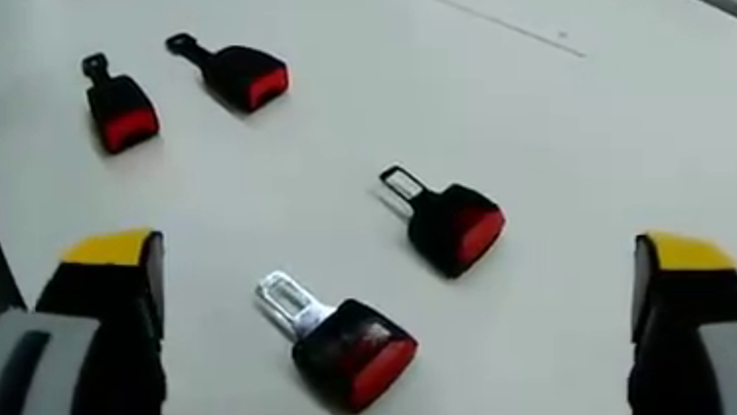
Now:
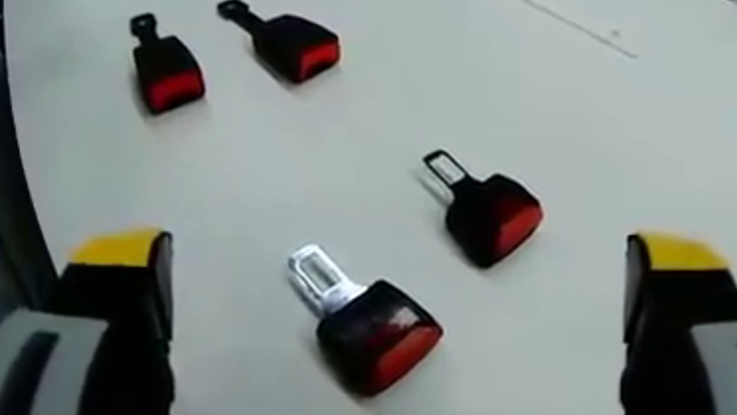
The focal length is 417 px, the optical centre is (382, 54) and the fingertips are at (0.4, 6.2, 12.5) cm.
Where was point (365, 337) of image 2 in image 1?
[338, 356]
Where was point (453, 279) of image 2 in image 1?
[421, 292]
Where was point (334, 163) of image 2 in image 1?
[292, 188]
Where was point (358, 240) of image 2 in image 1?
[324, 261]
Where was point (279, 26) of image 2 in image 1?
[227, 57]
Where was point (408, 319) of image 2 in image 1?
[380, 335]
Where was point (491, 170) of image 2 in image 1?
[448, 181]
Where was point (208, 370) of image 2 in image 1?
[190, 400]
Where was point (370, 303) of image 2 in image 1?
[340, 322]
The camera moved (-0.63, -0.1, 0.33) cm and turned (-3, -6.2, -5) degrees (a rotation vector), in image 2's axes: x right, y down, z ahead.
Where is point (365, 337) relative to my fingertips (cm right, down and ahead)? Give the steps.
Same point in image 1: (338, 356)
Lens distortion: too large to triangulate
Depth by eye ~ 16.0 cm
Right of the camera ~ -0.8 cm
Down from the camera ~ 13.0 cm
Offset = (right, down, depth) - fingertips = (-0.8, 13.0, 16.0) - (0.4, 6.2, 12.5) = (-1.2, 6.8, 3.5) cm
Is that point where the fingertips would close? no
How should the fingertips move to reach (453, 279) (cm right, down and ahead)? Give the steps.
Same point in image 1: (421, 292)
Lens distortion: too large to triangulate
Depth by eye ~ 21.6 cm
Right of the camera ~ 4.1 cm
Down from the camera ~ 13.1 cm
Offset = (right, down, depth) - fingertips = (4.1, 13.1, 21.6) - (0.4, 6.2, 12.5) = (3.7, 6.9, 9.1) cm
Is that point where the fingertips would close? no
